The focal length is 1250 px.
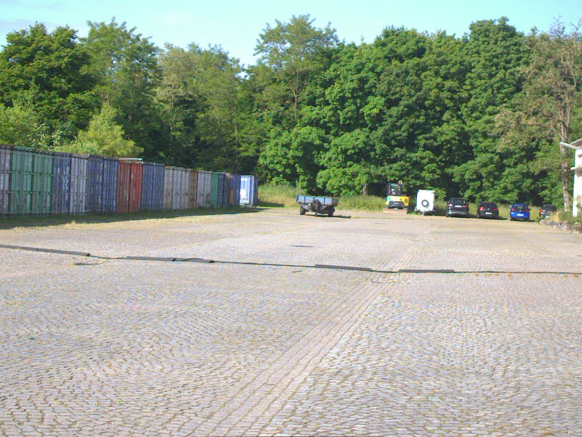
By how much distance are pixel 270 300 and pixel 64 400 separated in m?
9.03

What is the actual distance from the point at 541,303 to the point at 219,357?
29.3ft

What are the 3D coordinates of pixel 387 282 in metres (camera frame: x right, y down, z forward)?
(1.89, 1.24, 24.30)

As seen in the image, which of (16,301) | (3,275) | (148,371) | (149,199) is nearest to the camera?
(148,371)

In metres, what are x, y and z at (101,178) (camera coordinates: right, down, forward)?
(-8.14, -1.68, 53.47)

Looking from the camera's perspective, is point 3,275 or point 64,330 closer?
point 64,330

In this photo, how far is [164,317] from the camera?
47.0ft

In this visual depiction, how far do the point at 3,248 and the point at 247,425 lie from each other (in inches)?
766

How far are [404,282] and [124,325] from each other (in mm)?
11545

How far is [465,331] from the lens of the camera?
14.8 meters

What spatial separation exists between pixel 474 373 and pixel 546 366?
99 cm

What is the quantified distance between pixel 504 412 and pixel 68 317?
6.11 meters

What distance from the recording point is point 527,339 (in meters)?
14.0

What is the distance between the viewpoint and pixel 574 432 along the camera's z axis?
27.0ft

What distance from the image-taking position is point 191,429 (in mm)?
7975

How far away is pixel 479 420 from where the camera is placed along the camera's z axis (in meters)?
8.68

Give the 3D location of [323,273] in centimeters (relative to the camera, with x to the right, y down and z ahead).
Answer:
(63, 107, 2452)

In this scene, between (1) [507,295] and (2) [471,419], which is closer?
(2) [471,419]

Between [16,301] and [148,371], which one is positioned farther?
[16,301]

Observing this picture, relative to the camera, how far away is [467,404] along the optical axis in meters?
9.33

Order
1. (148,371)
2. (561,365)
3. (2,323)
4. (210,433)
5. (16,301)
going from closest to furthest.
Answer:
1. (210,433)
2. (148,371)
3. (561,365)
4. (2,323)
5. (16,301)

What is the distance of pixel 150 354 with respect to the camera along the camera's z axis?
11.2 m

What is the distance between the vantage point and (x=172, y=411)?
849 centimetres
